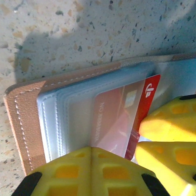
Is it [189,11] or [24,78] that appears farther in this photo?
[189,11]

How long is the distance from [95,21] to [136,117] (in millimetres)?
69

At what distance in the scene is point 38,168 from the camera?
65 mm

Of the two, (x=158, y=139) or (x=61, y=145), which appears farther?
(x=158, y=139)

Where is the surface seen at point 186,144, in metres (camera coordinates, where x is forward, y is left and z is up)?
(0.089, -0.049, -0.025)

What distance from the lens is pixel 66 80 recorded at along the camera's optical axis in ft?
0.228

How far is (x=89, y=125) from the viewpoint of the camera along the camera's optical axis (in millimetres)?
83

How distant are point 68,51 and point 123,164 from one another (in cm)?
5.5

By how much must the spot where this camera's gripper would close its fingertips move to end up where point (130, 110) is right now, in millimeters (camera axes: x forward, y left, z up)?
(8, -25, 26)

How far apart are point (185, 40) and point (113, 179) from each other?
0.363 ft

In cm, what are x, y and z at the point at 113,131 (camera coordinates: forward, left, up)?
(10.0, -1.0, -2.1)

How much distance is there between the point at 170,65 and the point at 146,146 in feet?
0.181

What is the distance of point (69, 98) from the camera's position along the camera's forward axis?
6.8 centimetres

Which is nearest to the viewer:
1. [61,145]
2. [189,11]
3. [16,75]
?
[16,75]

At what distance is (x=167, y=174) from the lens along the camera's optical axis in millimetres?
83

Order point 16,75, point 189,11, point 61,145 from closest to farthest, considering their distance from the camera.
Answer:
point 16,75 < point 61,145 < point 189,11

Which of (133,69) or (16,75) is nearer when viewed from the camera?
(16,75)

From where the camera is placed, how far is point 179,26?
0.349 feet

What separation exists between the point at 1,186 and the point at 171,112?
117 millimetres

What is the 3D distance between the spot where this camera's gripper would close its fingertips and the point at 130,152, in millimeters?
48

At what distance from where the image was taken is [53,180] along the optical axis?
0.058 metres

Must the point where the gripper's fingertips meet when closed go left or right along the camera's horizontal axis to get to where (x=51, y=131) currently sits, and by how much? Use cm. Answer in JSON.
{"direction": "left", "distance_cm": 1.8}

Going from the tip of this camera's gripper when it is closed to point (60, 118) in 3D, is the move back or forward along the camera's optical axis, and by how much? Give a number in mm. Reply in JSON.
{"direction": "back", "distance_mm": 22}

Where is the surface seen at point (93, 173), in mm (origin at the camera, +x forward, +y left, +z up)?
(63, 2, -30)

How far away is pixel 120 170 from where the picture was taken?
0.071m

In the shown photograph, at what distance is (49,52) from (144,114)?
8.1 cm

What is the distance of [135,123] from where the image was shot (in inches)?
4.50
